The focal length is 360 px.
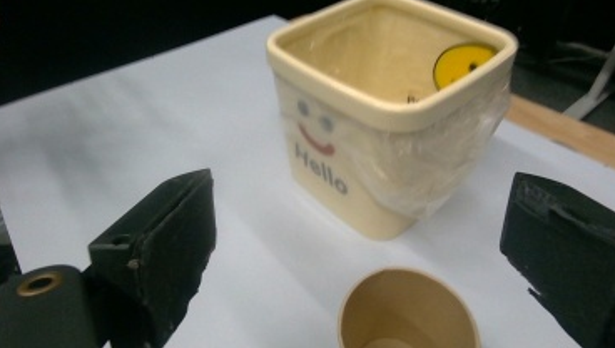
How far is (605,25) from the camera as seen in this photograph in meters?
1.57

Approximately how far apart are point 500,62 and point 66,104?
542mm

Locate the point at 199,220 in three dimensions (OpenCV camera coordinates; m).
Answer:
(-0.025, 0.011, 0.085)

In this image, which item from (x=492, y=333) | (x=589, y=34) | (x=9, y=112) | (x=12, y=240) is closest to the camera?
(x=492, y=333)

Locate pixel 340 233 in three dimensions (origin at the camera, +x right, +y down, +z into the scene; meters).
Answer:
(0.031, 0.055, 0.335)

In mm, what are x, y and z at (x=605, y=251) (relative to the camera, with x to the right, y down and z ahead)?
(52, 13, 60)

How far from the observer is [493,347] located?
0.26 m

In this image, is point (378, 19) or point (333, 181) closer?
point (333, 181)

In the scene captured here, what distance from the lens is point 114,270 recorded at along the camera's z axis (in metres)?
0.06

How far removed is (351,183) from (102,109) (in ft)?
1.27

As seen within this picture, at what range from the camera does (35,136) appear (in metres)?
0.47

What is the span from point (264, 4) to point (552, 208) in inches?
37.09

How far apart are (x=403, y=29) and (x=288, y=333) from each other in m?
0.30

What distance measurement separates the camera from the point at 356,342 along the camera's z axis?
0.24 metres

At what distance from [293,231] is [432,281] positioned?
155 mm

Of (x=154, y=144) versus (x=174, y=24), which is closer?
(x=154, y=144)

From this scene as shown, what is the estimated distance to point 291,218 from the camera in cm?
35.0

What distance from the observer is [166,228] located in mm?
72

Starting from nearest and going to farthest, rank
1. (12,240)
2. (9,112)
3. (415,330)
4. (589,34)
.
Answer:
(415,330) < (12,240) < (9,112) < (589,34)

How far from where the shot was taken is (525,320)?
267 mm

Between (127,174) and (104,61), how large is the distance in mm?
392

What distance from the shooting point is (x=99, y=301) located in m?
0.07

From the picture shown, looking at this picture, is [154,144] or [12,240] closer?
[12,240]
